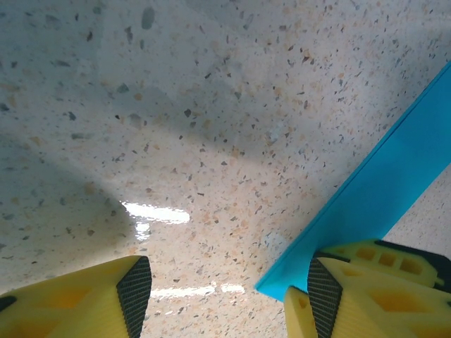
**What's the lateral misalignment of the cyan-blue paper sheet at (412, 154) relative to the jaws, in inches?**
right 4.9 in

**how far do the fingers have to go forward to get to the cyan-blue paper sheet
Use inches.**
4.1 in

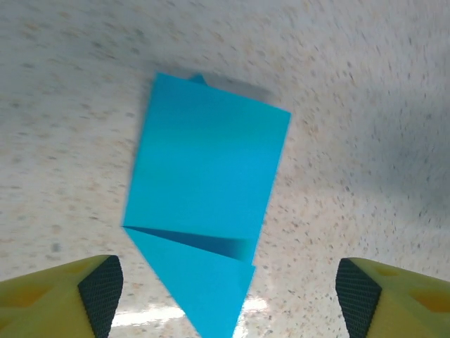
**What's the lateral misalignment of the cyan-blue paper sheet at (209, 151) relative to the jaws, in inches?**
left 0.5 in

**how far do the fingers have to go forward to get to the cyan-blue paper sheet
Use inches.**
3.9 in

